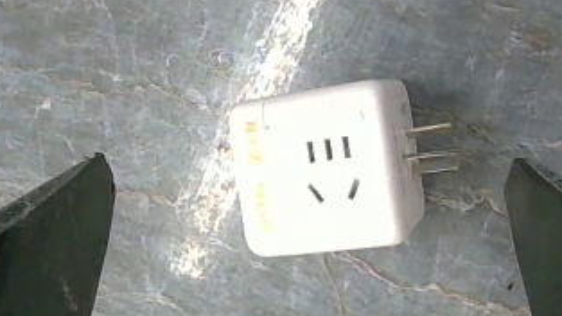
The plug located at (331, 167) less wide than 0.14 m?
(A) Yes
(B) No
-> (A) Yes
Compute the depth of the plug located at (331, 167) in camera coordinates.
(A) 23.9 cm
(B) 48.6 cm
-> (A) 23.9 cm
